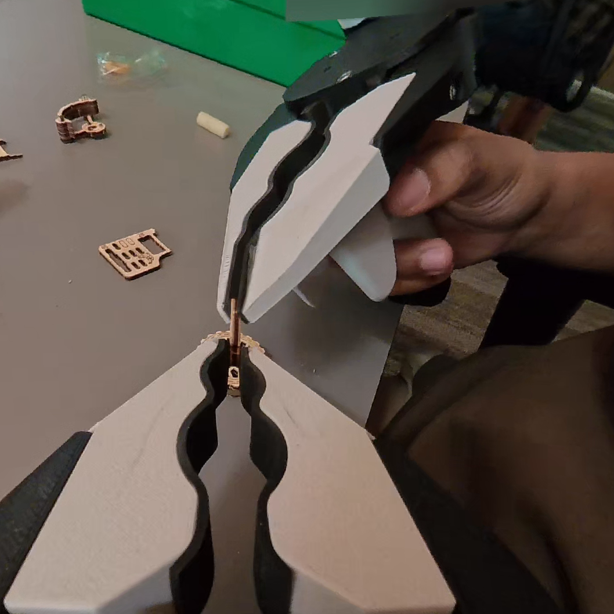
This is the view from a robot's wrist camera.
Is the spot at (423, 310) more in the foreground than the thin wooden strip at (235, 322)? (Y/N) N
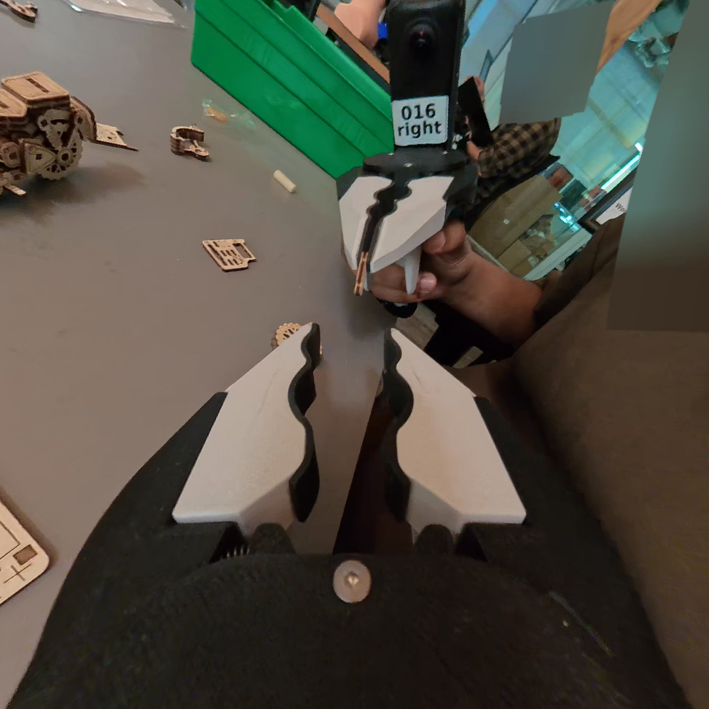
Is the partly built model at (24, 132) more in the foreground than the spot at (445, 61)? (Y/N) Y
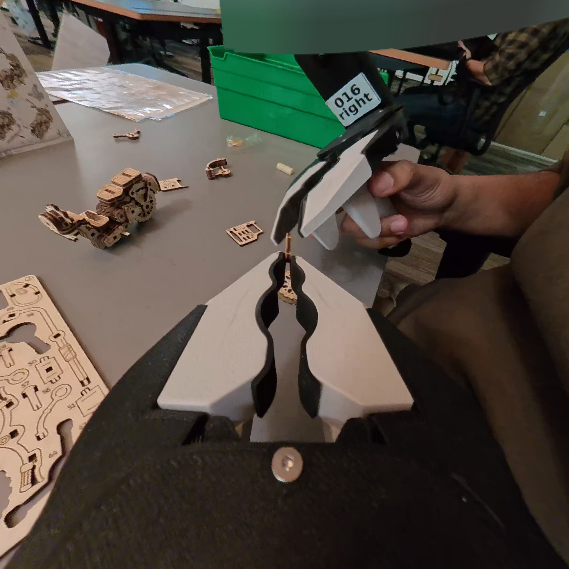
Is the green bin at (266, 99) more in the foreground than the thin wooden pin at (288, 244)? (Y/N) N
